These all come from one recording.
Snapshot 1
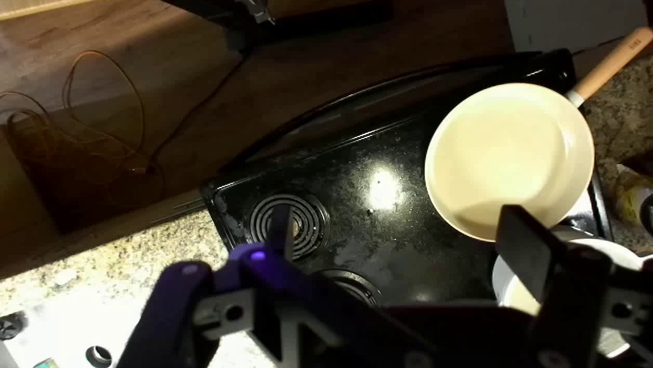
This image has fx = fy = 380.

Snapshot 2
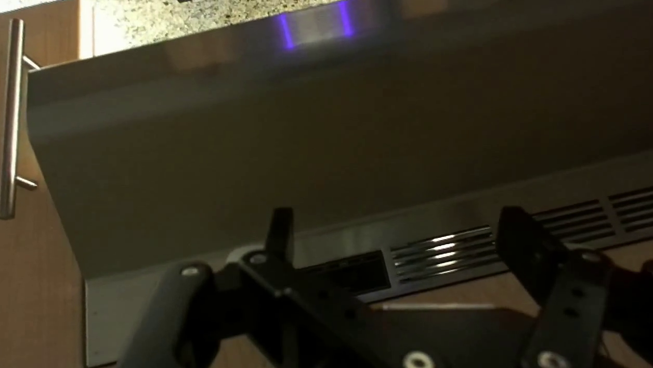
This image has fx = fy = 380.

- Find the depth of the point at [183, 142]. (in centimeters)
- 24.5 cm.
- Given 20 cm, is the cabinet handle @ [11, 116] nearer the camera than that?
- No.
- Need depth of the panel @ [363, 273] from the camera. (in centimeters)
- 30.5 cm.
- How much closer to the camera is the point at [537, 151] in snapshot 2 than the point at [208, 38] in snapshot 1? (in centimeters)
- 127.1 cm.
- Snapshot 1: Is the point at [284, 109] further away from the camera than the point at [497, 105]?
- Yes.
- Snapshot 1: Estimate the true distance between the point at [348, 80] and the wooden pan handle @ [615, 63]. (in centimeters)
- 104.4 cm.
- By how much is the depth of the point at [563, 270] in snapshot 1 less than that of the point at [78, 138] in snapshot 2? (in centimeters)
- 12.3 cm.
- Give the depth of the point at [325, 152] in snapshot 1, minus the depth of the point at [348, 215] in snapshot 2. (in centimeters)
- 43.5 cm.
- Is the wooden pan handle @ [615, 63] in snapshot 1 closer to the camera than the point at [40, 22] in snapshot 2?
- No.
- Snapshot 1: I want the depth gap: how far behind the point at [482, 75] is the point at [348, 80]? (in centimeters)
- 82.9 cm.
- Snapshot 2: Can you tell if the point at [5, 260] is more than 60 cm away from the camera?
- No.
